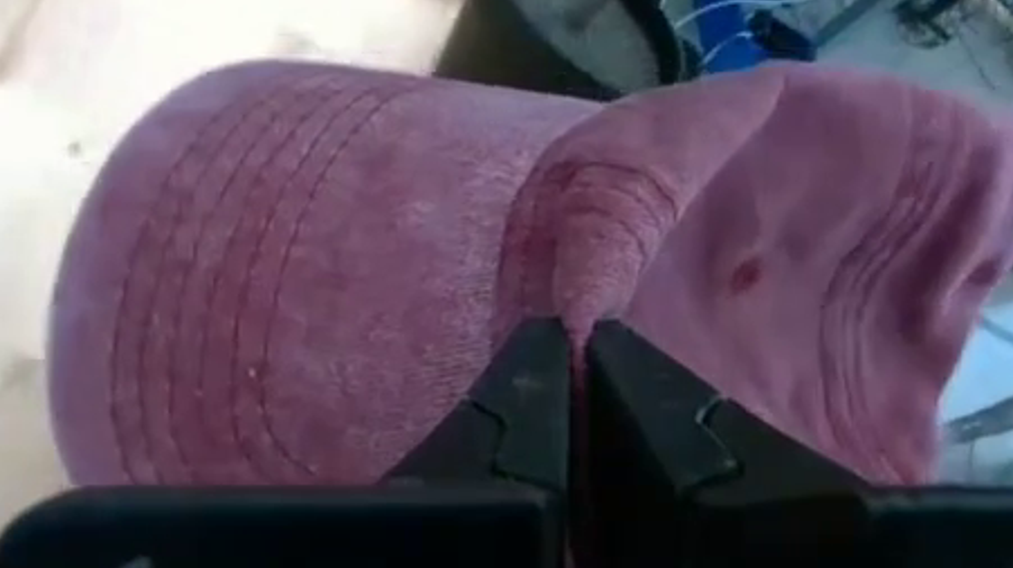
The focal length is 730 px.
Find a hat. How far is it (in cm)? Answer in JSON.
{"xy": [342, 214], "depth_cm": 12.6}
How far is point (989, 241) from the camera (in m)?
0.145
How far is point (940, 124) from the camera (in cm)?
13.8
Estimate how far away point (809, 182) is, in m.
0.136
